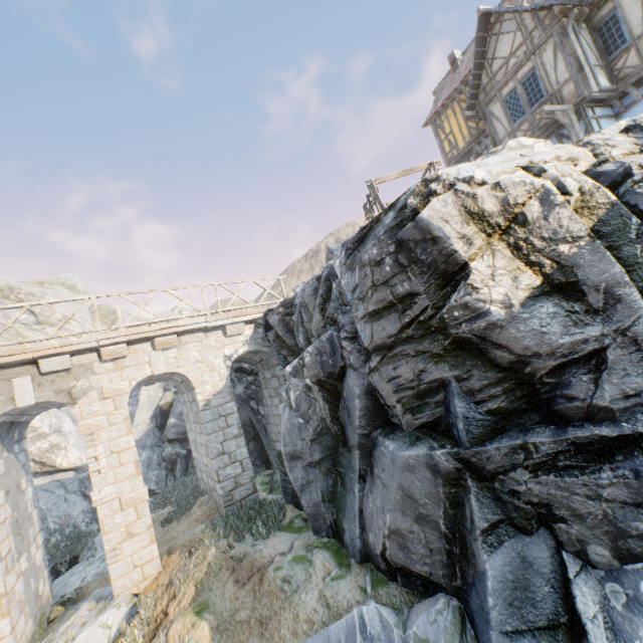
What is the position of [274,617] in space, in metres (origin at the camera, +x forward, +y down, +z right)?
(6.00, 5.52, -0.87)

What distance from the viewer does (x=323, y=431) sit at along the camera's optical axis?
7.98m

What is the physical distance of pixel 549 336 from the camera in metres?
4.57

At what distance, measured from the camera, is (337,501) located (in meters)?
7.68

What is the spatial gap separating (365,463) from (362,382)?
1732 millimetres

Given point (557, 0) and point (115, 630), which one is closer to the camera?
point (115, 630)

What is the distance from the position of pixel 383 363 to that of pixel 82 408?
8225 millimetres

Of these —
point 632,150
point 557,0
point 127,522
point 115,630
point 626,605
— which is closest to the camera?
point 626,605

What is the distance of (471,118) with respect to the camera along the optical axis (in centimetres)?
1567

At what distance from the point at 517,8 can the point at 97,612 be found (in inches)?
918

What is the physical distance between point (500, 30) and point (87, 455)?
21.6 m

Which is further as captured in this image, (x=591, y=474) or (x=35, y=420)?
(x=35, y=420)

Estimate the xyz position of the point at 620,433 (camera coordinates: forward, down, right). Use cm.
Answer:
(415, 145, 386)

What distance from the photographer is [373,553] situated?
6.36 metres

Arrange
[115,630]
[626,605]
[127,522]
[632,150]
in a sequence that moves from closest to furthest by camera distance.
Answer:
[626,605]
[632,150]
[115,630]
[127,522]

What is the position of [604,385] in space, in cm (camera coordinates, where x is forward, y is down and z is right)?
(435, 86, 382)

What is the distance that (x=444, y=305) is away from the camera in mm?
5453

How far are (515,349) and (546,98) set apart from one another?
1337 centimetres

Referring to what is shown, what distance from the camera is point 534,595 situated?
4.34 m

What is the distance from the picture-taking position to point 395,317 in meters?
6.04

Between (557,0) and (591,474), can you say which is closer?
(591,474)

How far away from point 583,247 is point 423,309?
7.78ft

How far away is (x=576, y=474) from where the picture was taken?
14.3 ft
